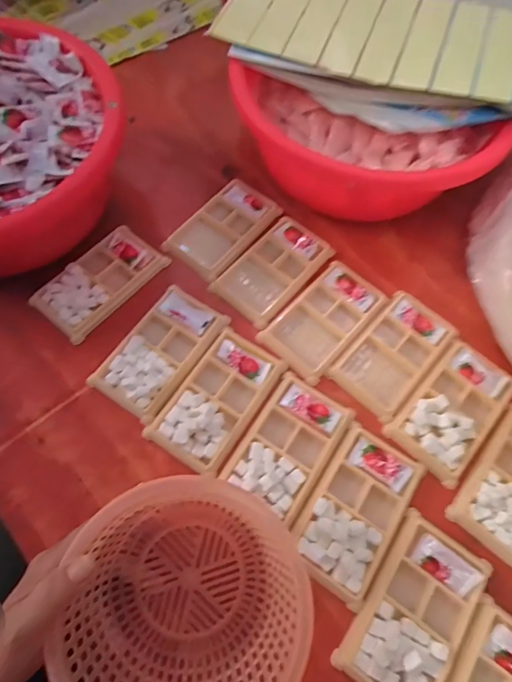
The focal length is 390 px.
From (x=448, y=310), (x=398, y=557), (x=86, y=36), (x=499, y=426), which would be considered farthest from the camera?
(x=86, y=36)

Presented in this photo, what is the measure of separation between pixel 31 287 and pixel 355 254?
0.367 metres

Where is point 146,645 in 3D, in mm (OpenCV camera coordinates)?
(-86, 238, 305)

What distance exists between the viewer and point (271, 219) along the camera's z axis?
0.476 metres

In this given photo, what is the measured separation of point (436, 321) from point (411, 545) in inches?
9.00

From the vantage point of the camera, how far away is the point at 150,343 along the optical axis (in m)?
0.403

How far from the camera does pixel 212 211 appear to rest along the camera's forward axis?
1.590 ft

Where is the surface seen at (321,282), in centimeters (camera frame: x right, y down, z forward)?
(7.5, -6.7, 44.7)

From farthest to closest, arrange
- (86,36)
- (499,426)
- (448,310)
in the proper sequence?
(86,36)
(448,310)
(499,426)

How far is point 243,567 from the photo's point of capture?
1.062 ft

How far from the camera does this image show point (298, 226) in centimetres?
47.1

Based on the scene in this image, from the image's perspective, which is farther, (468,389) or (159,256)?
(159,256)

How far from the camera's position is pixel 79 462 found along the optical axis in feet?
1.205

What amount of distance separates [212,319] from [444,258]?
0.950 feet

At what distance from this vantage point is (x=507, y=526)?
344mm

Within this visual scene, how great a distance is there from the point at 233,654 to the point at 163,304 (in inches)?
12.55

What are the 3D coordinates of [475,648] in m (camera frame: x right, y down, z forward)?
(0.173, 0.243, 0.308)

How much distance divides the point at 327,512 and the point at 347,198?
1.011 feet

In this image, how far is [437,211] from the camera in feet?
1.625

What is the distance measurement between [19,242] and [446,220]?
1.551ft

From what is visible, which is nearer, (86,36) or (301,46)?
(301,46)

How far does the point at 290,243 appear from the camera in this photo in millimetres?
465

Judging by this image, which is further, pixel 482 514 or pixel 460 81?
pixel 460 81
